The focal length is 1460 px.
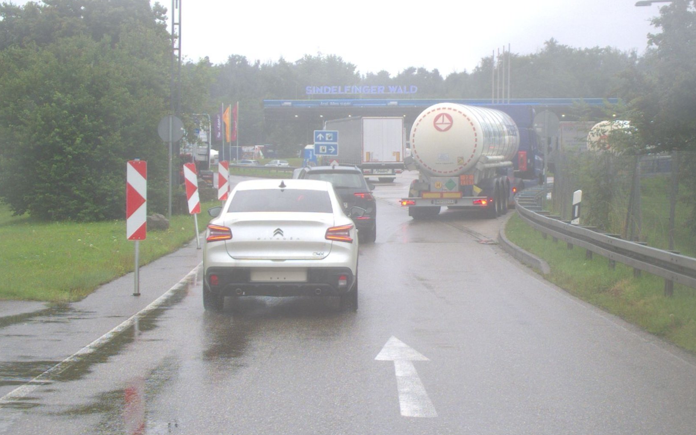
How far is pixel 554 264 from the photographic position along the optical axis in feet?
77.7

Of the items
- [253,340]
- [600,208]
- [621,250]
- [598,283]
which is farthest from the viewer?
[600,208]

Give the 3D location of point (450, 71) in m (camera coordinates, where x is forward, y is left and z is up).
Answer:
(40.56, -2.84, 4.04)

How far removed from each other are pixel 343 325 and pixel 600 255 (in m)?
9.01

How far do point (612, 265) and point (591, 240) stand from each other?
25.5 inches

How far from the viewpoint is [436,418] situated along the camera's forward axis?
31.6ft

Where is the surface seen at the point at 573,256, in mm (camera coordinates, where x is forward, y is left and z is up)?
(23923, -3693, -635)

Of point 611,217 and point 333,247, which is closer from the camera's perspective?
point 333,247

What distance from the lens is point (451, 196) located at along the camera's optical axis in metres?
40.5

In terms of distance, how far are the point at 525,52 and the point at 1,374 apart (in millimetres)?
32929

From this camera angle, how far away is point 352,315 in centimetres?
1585

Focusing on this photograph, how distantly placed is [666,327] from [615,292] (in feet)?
12.7

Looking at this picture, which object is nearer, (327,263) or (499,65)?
(327,263)

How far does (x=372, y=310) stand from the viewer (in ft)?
52.0

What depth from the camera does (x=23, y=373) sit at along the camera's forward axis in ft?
27.9

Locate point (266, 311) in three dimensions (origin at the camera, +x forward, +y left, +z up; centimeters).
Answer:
(1557, 87, -99)

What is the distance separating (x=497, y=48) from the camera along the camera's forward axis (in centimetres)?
4037

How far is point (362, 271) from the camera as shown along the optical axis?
15.8 meters

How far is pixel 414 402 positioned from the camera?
406 inches

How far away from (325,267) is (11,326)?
7.34m

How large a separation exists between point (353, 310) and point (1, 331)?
7474 mm

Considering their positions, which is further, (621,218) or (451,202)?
(451,202)

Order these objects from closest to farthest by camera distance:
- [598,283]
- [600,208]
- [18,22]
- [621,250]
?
[598,283] < [621,250] < [600,208] < [18,22]
